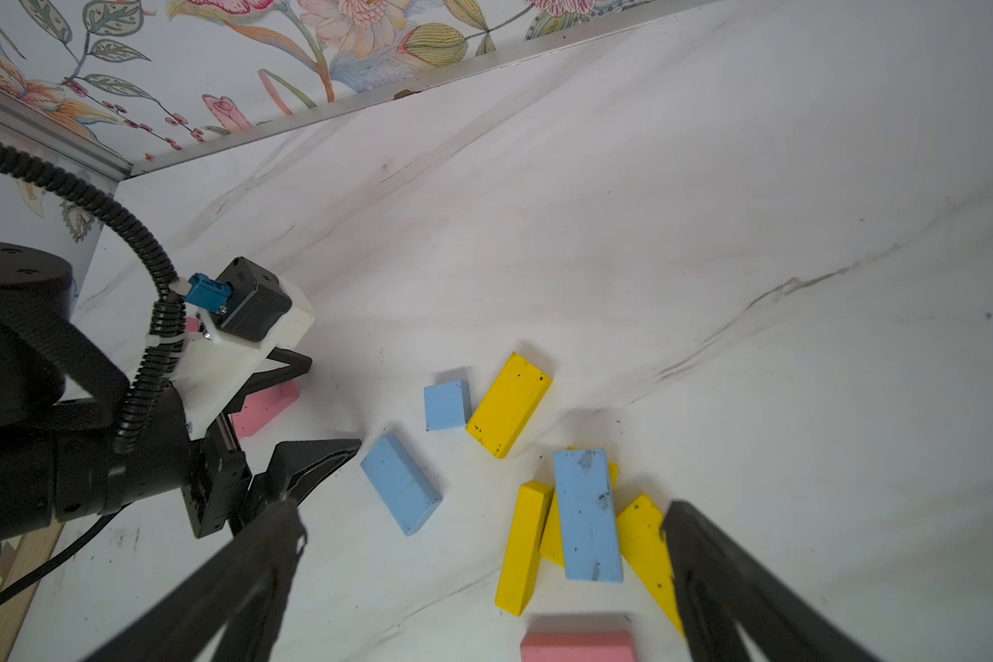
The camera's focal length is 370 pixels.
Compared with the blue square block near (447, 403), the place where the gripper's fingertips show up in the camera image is lower.
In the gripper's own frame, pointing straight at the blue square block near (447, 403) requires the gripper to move down.
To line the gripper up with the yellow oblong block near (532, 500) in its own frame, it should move 3.0 cm right and 9.7 cm down.
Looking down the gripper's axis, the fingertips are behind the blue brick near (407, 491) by 11.8 cm.
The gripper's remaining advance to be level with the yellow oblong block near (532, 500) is 8.5 cm.
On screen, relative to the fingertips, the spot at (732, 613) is lower.
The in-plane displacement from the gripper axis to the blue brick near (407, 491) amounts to 5.0 cm left and 13.0 cm down.
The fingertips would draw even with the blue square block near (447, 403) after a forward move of 14.9 cm.
